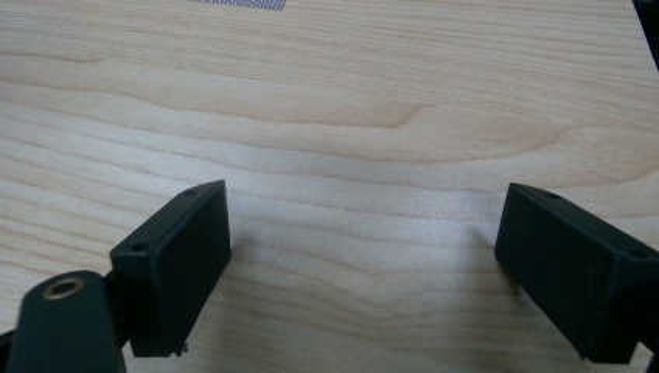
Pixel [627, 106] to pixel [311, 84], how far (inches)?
4.7
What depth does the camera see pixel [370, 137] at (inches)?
4.7
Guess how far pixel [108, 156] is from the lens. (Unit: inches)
4.6
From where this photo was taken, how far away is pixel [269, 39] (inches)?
5.7
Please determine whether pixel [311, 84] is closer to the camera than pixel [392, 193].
No
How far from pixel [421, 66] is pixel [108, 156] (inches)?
4.8
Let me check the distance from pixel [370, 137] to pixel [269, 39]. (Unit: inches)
2.6
